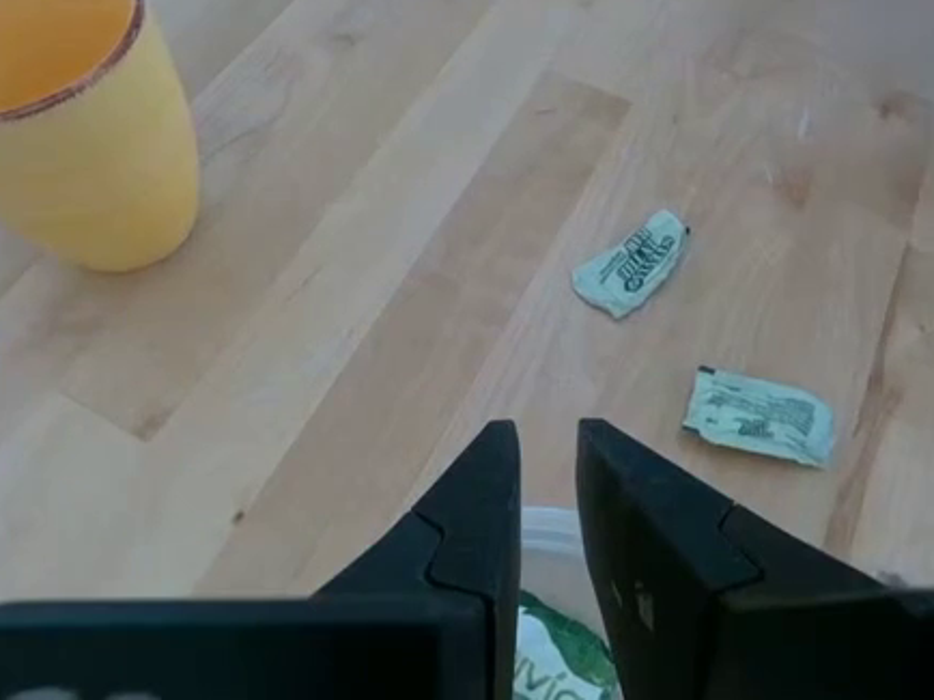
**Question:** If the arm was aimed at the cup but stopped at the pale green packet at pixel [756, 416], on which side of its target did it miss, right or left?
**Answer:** right

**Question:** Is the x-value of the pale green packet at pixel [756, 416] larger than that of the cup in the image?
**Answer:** yes

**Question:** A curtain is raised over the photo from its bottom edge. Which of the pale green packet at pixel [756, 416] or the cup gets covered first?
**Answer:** the pale green packet

